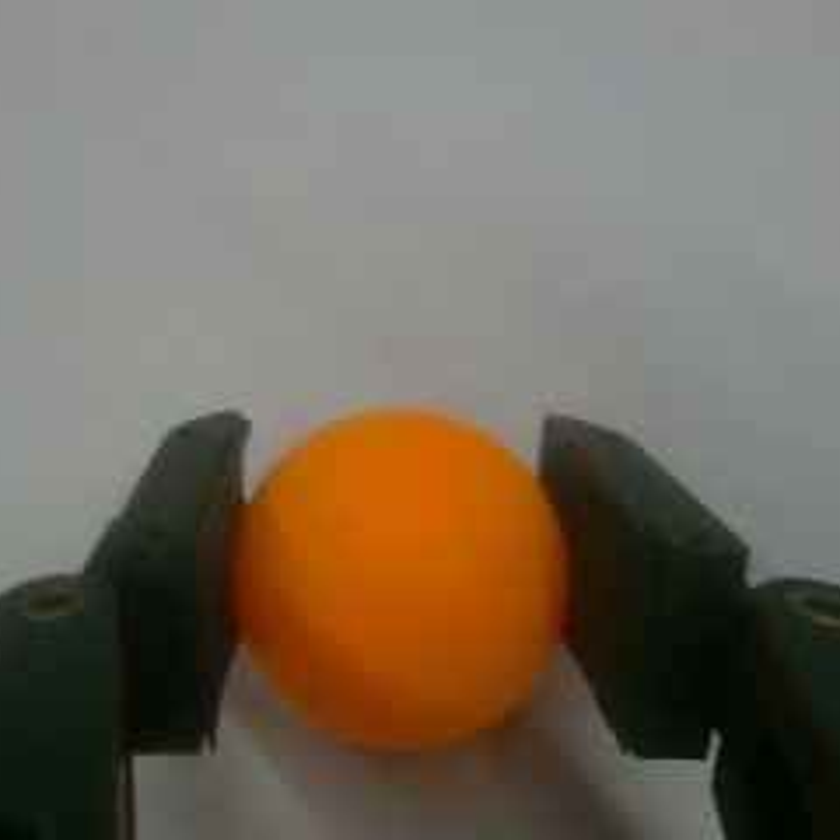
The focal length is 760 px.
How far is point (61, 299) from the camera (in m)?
0.150
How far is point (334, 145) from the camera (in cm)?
16.9
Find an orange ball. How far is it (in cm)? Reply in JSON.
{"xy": [397, 572], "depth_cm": 7.1}
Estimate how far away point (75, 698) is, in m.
0.054
